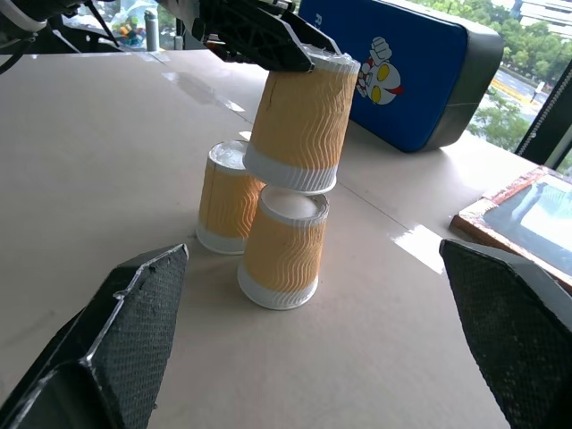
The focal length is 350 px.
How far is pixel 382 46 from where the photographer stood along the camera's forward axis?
0.523 metres

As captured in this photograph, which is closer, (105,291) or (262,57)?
(105,291)

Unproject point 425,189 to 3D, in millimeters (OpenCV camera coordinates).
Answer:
(199, -33, 482)

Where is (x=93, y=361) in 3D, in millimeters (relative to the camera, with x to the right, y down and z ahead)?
(-30, 24, 56)

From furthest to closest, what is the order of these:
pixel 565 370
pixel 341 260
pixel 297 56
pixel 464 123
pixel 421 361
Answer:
pixel 464 123 → pixel 341 260 → pixel 421 361 → pixel 297 56 → pixel 565 370

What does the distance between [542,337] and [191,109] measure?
1.891 feet

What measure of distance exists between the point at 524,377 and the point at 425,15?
1.683ft

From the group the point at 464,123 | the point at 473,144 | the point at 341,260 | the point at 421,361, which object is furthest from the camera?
the point at 473,144

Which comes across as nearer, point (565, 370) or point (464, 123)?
point (565, 370)

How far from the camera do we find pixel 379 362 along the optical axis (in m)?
0.262

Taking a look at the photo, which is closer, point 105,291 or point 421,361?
point 105,291

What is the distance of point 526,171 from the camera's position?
1.900ft

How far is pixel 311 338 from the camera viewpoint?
27.0 cm

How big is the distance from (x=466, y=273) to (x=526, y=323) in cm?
2.2

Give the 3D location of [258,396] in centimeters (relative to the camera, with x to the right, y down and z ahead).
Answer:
(-1.5, 11.9, 22.9)

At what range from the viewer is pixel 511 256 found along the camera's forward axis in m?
0.079

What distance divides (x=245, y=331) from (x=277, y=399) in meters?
0.055

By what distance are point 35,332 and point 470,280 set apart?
0.892ft

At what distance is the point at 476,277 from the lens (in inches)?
3.29

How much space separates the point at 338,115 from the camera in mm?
223

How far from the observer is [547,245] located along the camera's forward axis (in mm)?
390

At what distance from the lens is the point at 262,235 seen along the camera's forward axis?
0.871 feet

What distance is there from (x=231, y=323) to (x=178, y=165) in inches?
9.19
